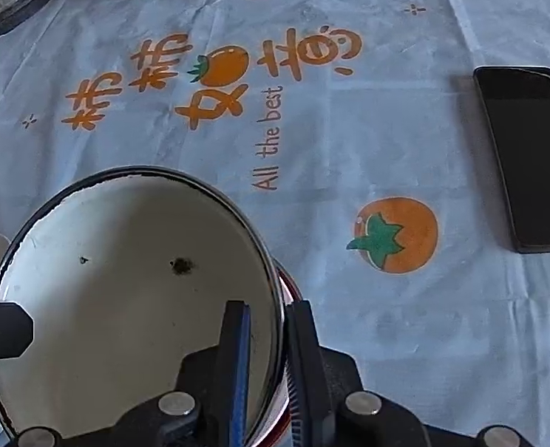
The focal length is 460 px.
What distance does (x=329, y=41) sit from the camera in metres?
0.38

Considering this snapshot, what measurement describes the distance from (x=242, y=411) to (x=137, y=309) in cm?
9.7

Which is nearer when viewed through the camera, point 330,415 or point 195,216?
point 330,415

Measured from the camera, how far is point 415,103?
32.6 cm

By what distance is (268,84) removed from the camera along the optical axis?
0.36m

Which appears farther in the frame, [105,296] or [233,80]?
[233,80]

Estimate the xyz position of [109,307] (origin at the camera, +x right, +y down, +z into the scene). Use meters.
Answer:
(-0.065, 0.034, 0.168)

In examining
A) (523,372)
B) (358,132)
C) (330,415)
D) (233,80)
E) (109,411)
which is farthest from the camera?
(233,80)

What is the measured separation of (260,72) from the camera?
0.37m

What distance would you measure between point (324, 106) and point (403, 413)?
290 mm

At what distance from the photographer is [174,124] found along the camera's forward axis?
1.186ft

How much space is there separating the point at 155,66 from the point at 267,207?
0.680ft

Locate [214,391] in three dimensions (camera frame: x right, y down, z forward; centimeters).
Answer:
(-1.2, 3.4, 8.6)

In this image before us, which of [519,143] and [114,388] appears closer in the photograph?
[114,388]

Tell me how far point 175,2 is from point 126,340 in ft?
1.42

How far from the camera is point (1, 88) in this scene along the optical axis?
1.512 feet

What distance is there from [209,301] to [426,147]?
0.21 meters

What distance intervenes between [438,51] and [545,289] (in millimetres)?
221

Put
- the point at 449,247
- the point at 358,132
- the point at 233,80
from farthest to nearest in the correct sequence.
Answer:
the point at 233,80, the point at 358,132, the point at 449,247

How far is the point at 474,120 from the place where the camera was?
30.7cm

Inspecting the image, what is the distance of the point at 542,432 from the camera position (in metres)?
0.19

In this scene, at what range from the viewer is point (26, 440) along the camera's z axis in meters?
0.07

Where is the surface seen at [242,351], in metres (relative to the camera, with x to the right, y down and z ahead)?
(-0.007, 0.029, 0.099)
